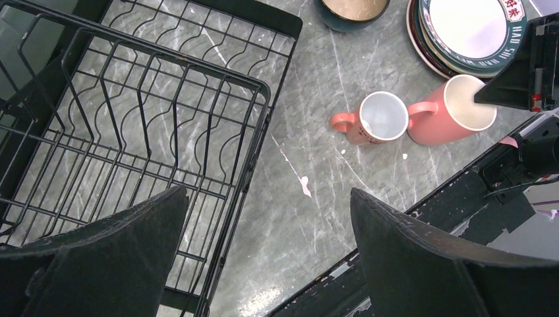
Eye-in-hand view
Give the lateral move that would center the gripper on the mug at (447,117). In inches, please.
Right by 9.0 in
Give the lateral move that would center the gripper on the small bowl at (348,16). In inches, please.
Right by 4.6 in
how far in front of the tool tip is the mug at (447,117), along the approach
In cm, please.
20.4 cm
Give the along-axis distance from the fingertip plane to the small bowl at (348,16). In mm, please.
397 mm
